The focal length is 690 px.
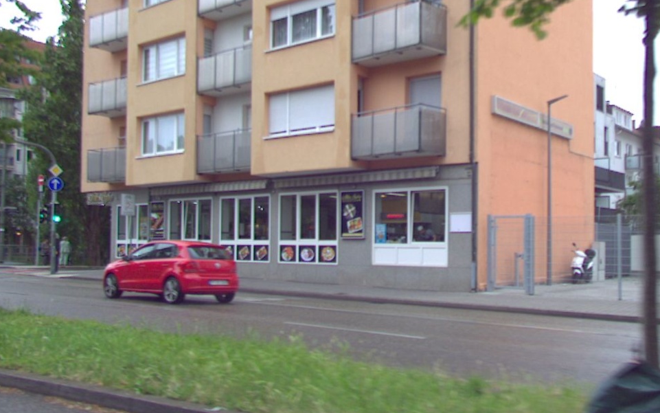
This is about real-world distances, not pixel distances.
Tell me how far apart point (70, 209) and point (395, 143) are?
33.5 m

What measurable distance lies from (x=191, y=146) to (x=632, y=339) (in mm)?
19218

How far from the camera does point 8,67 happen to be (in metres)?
13.8

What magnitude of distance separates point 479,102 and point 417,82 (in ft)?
7.86

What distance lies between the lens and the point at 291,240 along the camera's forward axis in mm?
25010

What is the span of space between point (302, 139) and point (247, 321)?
1074 cm

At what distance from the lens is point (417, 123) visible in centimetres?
1916

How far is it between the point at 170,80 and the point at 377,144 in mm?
10792

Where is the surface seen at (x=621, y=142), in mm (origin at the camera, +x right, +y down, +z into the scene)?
(25716, -5473, 58308)

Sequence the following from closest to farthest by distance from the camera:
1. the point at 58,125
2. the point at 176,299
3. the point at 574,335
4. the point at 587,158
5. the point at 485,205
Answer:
the point at 574,335, the point at 176,299, the point at 485,205, the point at 587,158, the point at 58,125

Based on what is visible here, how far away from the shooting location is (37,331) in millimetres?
9353

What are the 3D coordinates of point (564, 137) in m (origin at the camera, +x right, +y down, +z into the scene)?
(8.34, -2.40, 23.62)

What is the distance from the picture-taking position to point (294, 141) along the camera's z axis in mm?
22619

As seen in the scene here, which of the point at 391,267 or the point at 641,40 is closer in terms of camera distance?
the point at 641,40

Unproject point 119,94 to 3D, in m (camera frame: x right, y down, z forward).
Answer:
(-9.03, -4.72, 30.91)

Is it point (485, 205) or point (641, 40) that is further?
point (485, 205)

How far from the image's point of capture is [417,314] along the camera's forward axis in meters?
15.3

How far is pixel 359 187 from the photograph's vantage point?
22032mm

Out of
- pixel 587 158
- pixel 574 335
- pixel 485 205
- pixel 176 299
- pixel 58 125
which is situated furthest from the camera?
pixel 58 125

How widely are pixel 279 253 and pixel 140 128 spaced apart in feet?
29.0

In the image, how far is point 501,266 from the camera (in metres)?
20.0

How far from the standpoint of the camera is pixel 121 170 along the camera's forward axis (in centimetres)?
3155

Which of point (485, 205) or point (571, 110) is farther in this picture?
point (571, 110)
